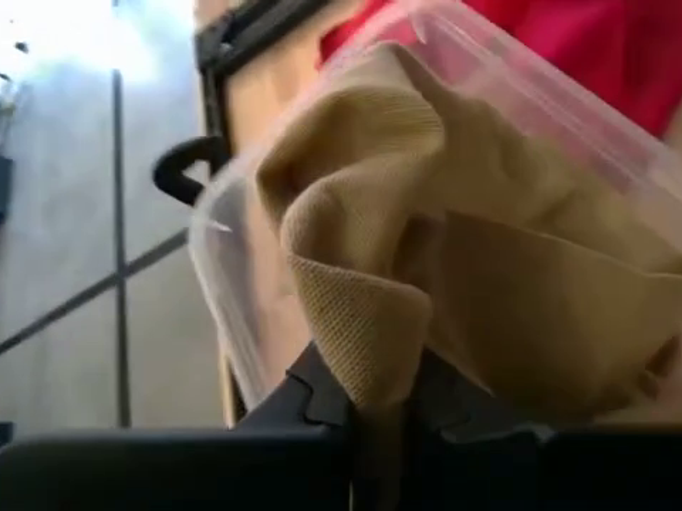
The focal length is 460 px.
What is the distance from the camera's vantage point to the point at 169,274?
5.884 ft

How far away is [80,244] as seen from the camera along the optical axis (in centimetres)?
224.4

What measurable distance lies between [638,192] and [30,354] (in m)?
2.626

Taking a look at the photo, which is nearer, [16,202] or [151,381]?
[151,381]

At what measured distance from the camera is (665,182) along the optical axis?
30.3cm

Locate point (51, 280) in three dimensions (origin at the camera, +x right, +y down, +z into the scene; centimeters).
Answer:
(-150.4, 12.9, 228.6)

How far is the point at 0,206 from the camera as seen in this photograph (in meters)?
2.786

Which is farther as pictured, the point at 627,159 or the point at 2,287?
the point at 2,287

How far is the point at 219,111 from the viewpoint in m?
0.553

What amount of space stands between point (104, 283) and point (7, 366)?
2.744 feet

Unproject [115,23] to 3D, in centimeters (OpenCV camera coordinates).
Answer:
(-143.8, -148.3, 283.7)

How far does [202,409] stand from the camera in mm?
1494

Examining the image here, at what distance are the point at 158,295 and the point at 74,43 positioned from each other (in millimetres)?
2407

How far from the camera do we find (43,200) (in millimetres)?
2635

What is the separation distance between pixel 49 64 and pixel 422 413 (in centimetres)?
412.6

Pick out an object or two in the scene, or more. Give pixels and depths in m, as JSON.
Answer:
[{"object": "tan towel", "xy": [367, 372], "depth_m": 0.072}]

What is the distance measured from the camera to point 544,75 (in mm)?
343
